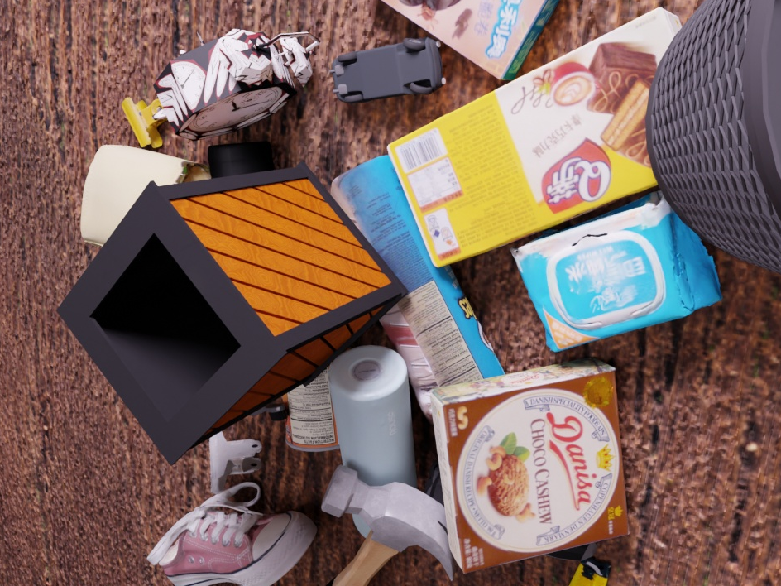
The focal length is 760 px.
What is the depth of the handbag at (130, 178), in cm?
77.1
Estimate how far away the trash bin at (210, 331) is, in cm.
57.6
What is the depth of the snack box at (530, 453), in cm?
60.8
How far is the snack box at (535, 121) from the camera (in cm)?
57.5
